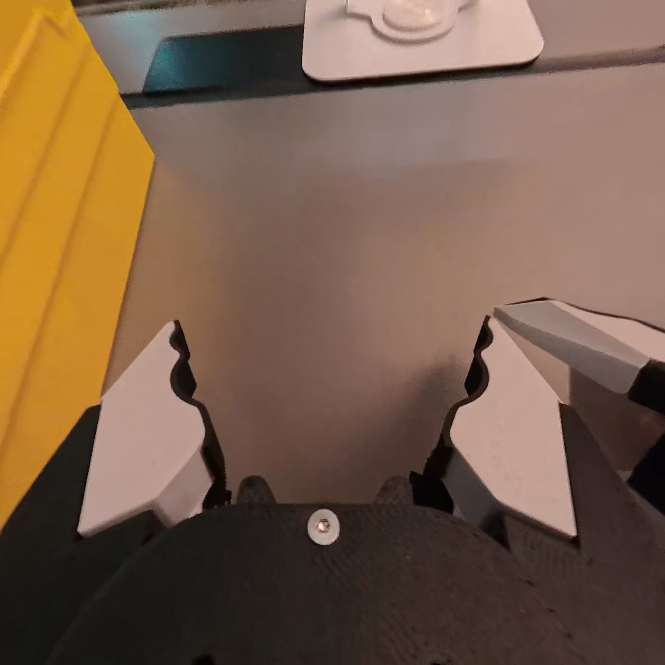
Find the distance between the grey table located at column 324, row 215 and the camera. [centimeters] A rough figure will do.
22

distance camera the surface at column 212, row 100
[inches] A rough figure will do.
11

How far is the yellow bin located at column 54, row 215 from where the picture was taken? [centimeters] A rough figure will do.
15

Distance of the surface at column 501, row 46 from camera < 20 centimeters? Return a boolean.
false

